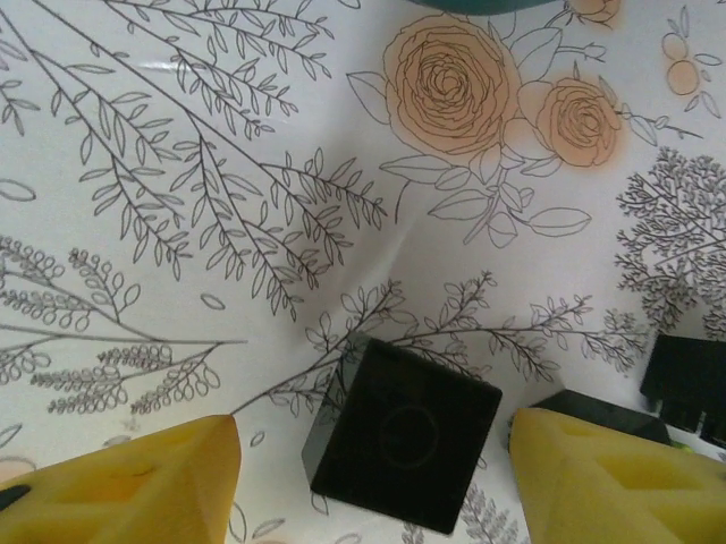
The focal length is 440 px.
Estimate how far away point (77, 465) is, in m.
0.07
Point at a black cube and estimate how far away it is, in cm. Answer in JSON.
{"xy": [399, 431], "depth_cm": 8.8}
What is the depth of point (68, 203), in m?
0.10
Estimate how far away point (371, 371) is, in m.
0.09
